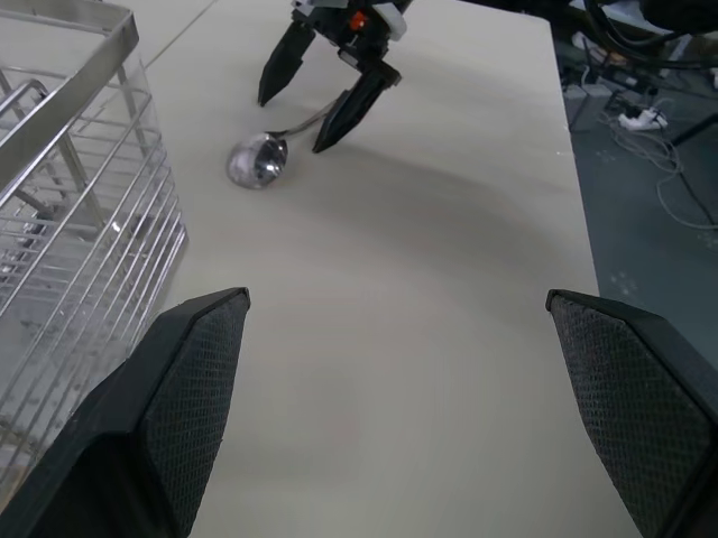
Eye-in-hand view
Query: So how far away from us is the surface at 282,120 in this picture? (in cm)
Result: 36.1
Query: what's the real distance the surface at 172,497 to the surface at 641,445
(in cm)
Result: 7.2
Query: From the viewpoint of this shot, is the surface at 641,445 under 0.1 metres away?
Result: Yes.
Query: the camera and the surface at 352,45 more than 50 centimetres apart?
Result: No.
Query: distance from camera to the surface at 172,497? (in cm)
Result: 6.3
